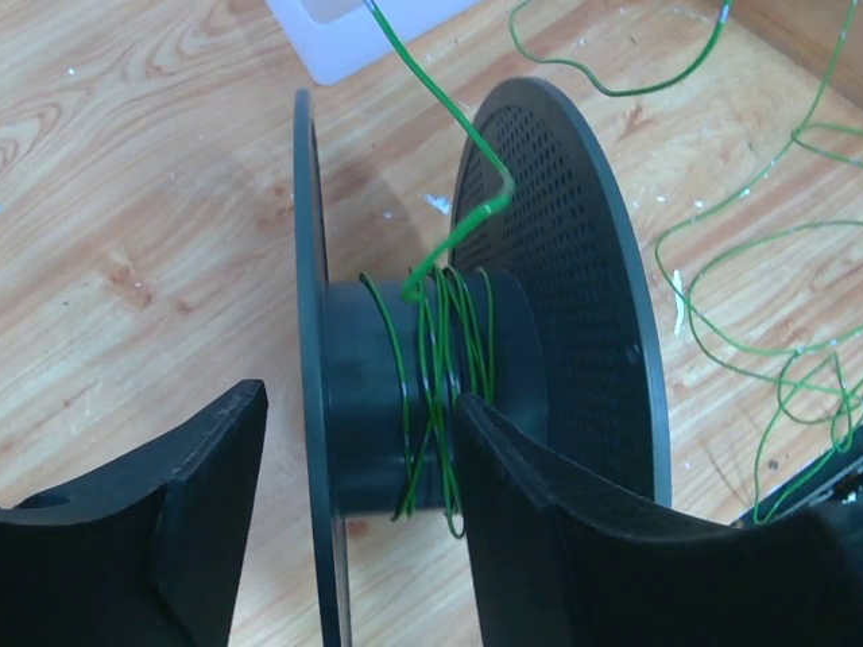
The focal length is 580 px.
- Estimate the straight-line distance from the gripper tips to the spool at (579, 374).
[A] 0.03 m
[B] 0.02 m
[C] 0.06 m
[D] 0.01 m
- C
